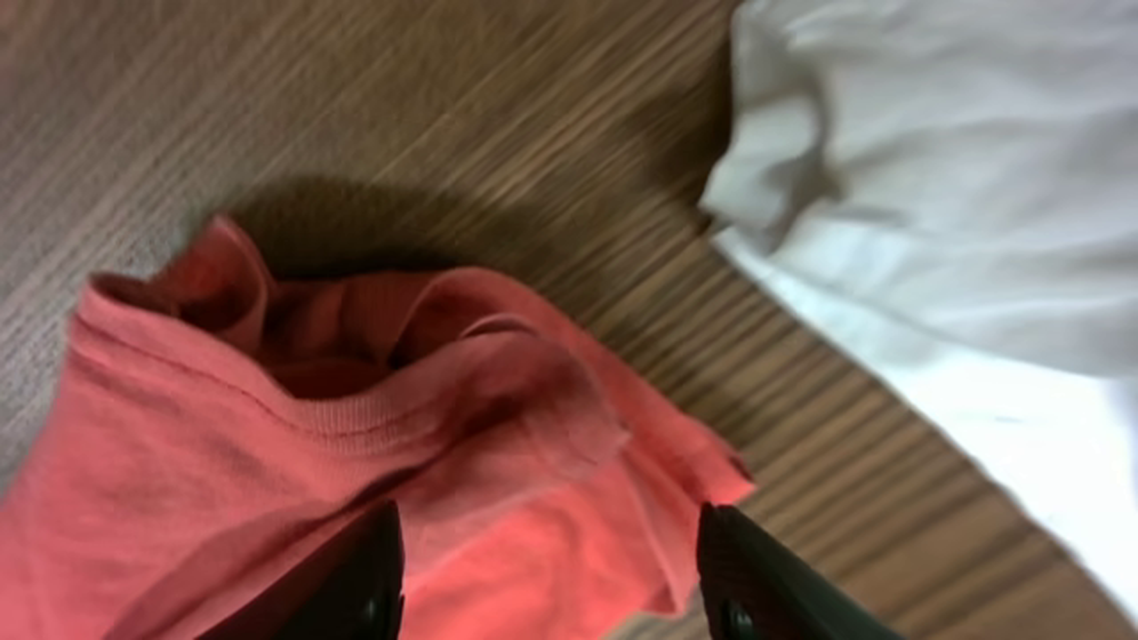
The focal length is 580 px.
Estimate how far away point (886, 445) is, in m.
0.146
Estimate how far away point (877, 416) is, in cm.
14.3
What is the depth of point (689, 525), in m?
0.138
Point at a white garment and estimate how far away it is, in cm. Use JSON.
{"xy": [921, 194], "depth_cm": 10.5}
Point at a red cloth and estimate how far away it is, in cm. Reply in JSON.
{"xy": [274, 402], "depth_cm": 10.3}
